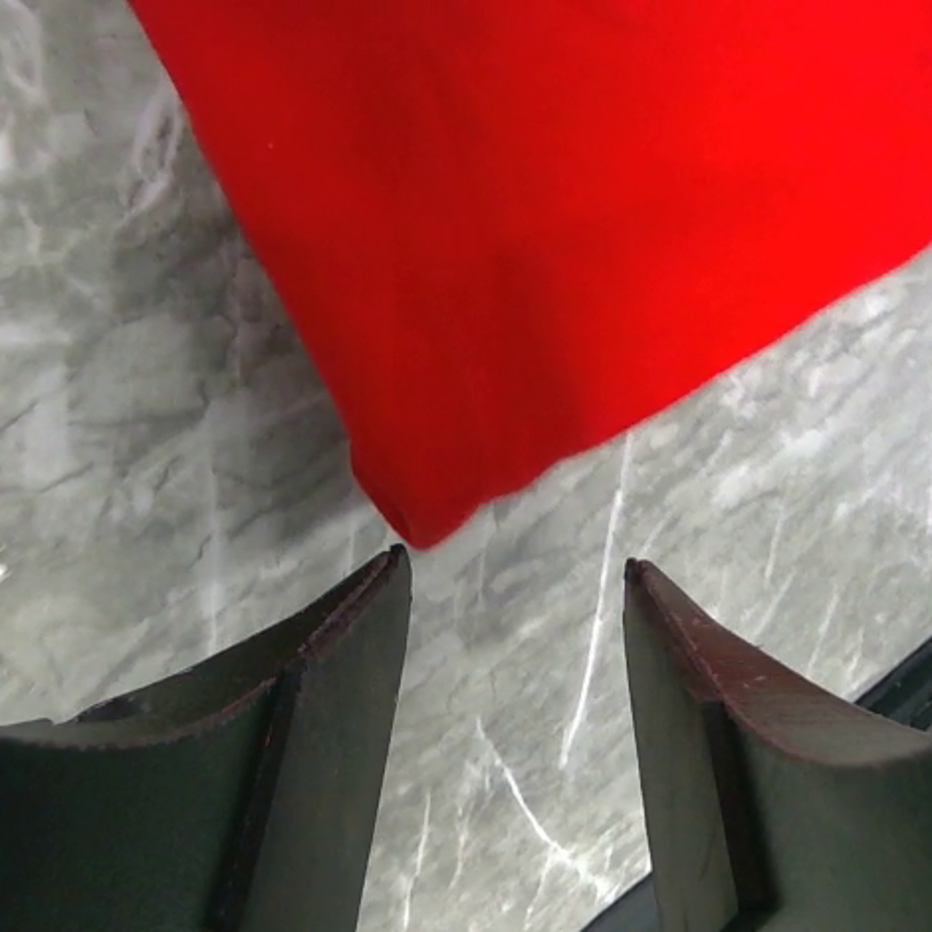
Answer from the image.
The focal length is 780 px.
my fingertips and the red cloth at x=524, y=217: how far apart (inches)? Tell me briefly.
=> 2.7 inches.
